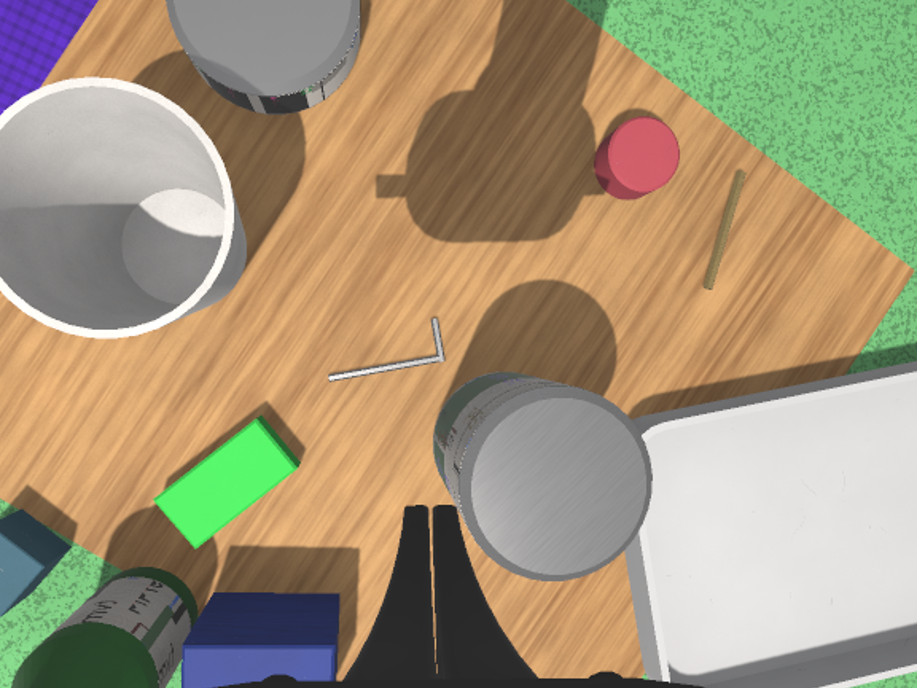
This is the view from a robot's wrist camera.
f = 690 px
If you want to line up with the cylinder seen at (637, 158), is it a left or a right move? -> Right
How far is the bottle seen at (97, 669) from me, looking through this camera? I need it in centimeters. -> 26.1 centimetres
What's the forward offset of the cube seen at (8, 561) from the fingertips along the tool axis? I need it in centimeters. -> 14.5 centimetres
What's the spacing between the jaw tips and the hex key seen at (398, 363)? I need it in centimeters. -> 20.2 centimetres
